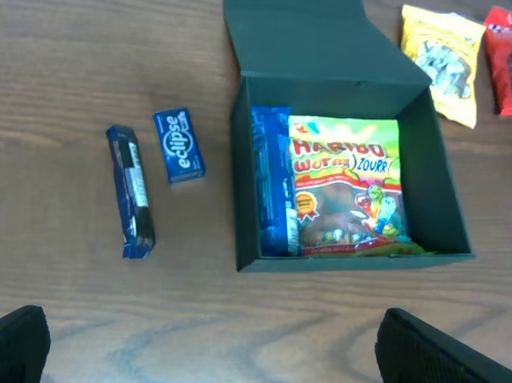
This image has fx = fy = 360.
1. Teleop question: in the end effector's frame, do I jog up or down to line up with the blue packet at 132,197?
Move down.
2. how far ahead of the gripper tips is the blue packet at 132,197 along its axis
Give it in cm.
Around 24.3 centimeters to go.
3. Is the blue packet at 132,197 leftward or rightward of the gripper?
That's left.
